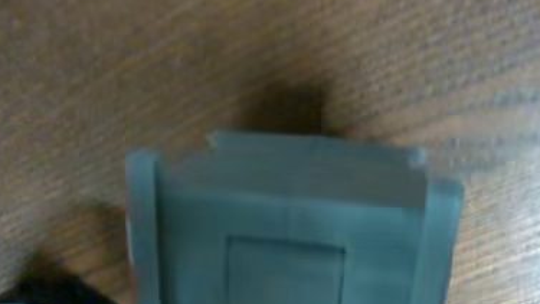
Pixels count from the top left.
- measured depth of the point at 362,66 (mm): 121
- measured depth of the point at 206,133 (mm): 133
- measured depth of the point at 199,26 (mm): 127
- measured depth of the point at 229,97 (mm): 130
